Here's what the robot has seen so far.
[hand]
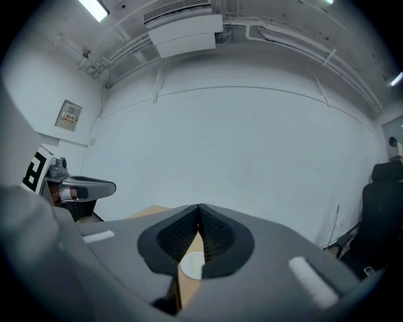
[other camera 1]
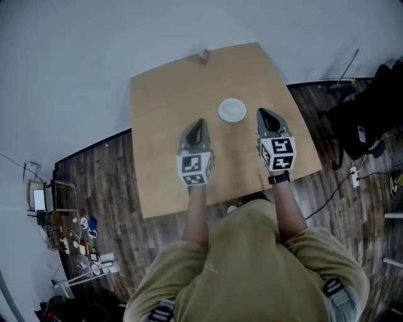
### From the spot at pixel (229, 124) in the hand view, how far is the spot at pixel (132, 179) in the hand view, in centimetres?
about 123.2cm

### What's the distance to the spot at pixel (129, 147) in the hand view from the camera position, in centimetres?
about 105.0cm

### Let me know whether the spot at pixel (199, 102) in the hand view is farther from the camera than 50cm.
yes

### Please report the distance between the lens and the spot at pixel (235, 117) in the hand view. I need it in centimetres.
about 86.4cm

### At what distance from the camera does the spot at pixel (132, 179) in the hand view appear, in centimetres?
about 96.8cm

